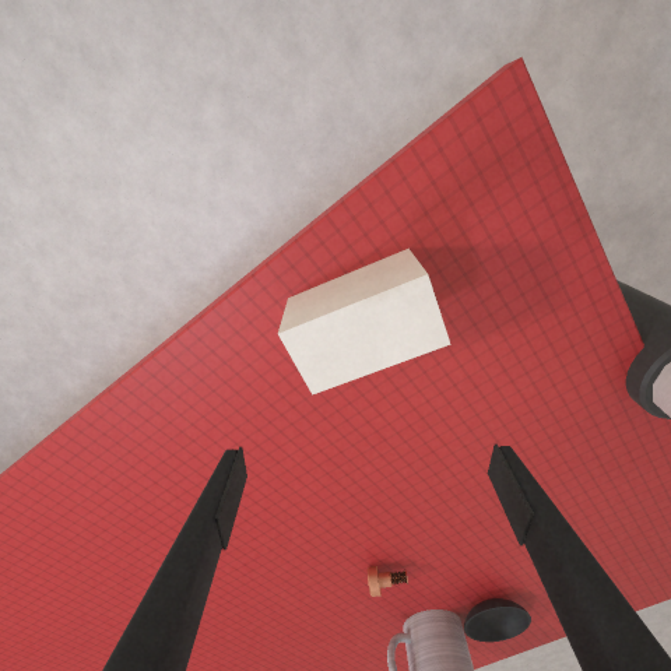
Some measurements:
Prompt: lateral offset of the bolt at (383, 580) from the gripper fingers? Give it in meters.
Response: 0.037 meters to the right, more or less.

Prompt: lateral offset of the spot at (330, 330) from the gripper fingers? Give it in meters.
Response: 0.018 meters to the left, more or less.

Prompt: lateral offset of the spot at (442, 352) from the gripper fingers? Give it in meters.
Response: 0.076 meters to the right, more or less.

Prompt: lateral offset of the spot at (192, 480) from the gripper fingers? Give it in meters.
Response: 0.166 meters to the left, more or less.

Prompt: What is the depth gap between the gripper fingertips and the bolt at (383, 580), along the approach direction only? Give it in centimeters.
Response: The bolt at (383, 580) is 14.5 centimeters ahead.

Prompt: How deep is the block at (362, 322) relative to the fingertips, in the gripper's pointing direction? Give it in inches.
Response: 4.0 inches along the approach axis.

